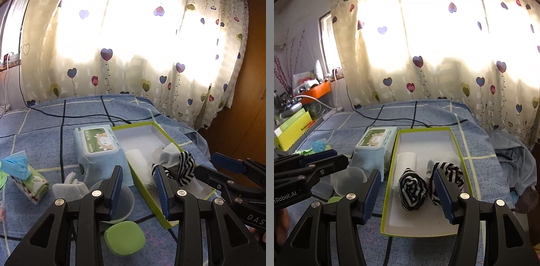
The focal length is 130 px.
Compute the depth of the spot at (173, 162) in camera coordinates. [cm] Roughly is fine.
26

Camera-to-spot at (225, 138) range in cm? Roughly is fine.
82

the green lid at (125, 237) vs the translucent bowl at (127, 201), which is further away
translucent bowl

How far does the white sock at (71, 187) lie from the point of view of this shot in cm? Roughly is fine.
17

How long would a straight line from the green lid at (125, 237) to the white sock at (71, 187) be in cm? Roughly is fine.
11

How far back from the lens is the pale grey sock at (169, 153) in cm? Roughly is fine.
27

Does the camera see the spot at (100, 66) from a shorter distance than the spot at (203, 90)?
Yes

